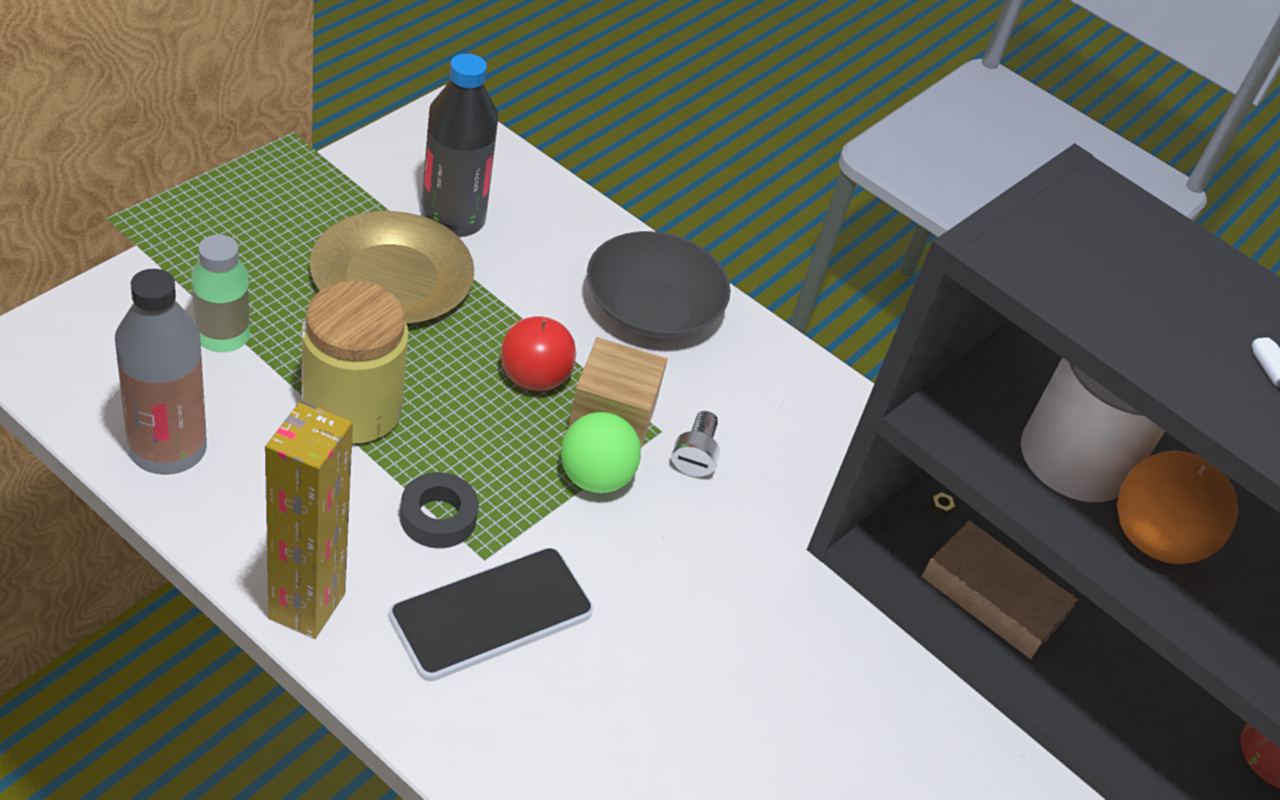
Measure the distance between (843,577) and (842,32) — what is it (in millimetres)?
2301

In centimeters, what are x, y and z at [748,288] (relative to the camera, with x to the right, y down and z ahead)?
(19.1, -19.6, 271.4)

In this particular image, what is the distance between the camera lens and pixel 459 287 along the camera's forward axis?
135.1 centimetres

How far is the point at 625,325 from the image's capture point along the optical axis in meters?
1.33

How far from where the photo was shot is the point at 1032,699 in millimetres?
1156

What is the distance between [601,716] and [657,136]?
2.00 m

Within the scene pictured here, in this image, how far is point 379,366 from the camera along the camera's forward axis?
1169mm

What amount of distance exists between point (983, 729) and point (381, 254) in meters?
0.66

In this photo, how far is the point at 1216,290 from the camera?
1007mm

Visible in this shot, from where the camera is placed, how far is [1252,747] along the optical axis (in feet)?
3.73

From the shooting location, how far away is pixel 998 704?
1.16m

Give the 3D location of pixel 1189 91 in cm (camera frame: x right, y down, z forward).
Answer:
(120.4, -67.6, 337.9)

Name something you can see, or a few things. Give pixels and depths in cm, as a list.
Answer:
- plate (397, 260): 137.5 cm

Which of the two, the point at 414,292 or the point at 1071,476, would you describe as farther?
the point at 414,292

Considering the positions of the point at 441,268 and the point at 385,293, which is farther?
the point at 441,268

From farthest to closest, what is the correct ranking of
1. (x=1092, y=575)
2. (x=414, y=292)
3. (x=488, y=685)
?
1. (x=414, y=292)
2. (x=488, y=685)
3. (x=1092, y=575)

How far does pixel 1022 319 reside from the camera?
3.187 ft

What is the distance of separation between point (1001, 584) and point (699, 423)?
27.4 centimetres
